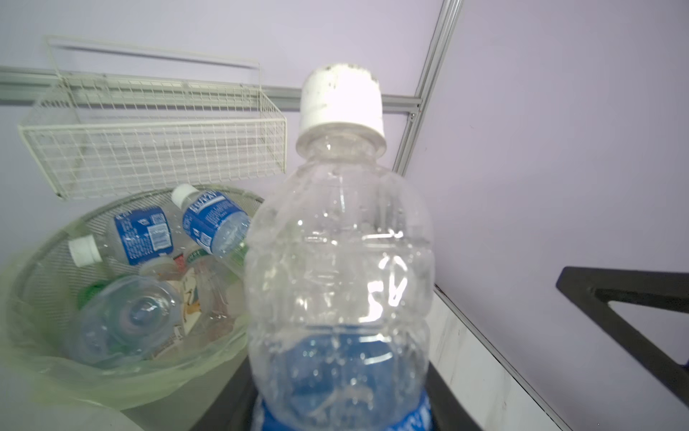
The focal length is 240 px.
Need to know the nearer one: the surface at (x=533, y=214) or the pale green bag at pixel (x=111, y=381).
pale green bag at pixel (x=111, y=381)

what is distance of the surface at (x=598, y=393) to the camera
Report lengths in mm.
461

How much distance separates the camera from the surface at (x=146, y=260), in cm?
30.6

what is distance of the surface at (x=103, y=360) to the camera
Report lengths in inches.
7.3

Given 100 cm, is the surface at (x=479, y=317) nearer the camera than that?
Yes

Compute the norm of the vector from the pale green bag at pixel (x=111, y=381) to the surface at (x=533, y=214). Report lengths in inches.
26.3

